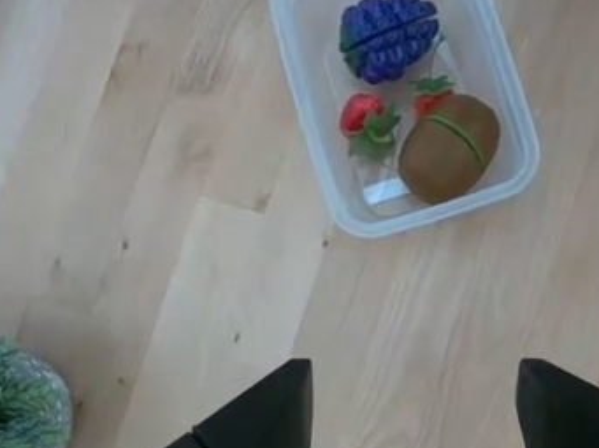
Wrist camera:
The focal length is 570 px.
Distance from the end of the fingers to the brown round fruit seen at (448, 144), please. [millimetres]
About 234mm
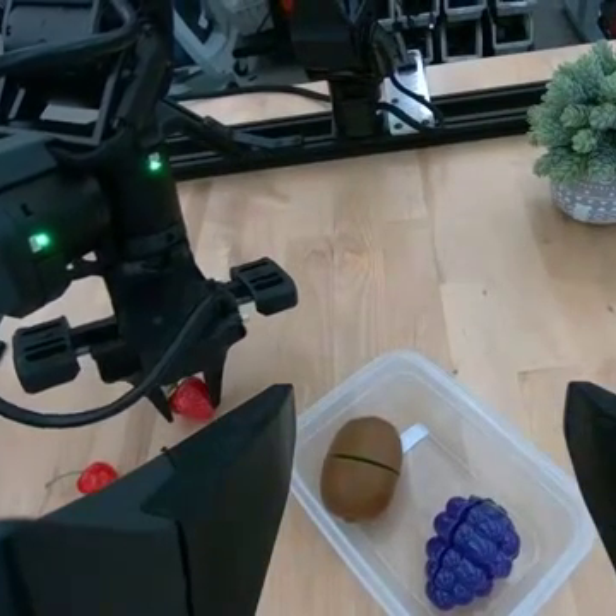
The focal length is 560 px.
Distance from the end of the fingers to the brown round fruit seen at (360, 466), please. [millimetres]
About 242mm
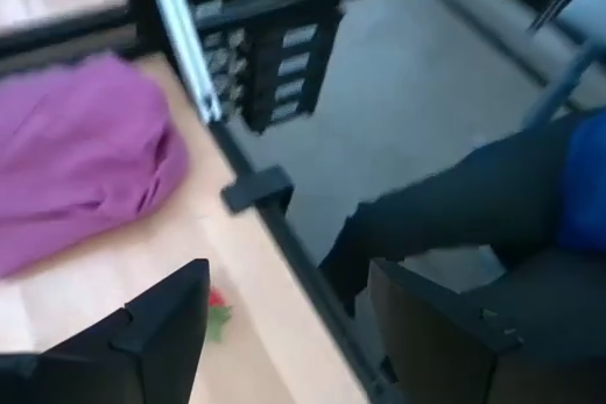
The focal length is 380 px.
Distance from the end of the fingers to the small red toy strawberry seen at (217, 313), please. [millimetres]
About 172mm
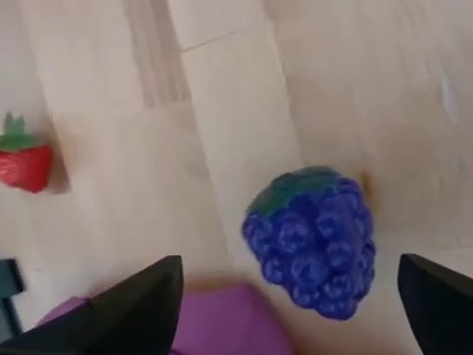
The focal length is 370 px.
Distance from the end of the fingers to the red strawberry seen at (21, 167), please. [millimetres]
About 172mm
